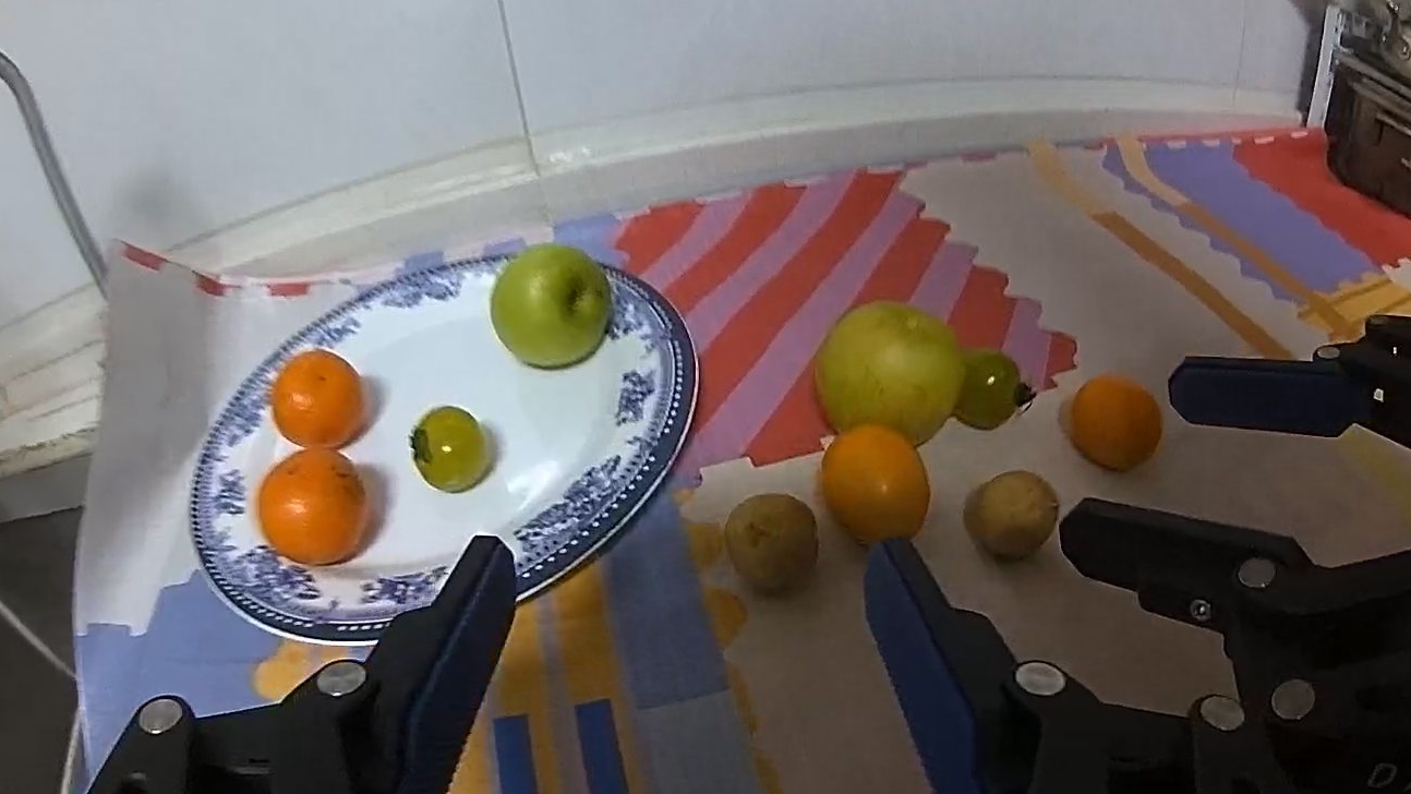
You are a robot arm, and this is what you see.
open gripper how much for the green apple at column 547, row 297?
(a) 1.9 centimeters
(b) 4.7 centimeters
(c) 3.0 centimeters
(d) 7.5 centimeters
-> (b)
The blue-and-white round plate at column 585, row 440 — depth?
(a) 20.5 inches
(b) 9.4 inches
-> (b)
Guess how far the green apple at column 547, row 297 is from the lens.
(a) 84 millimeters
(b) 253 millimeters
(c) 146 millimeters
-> (b)
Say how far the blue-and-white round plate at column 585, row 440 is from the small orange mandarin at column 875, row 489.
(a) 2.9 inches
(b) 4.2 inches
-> (b)
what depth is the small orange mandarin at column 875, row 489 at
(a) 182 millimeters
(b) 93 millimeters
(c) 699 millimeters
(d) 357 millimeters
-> (a)
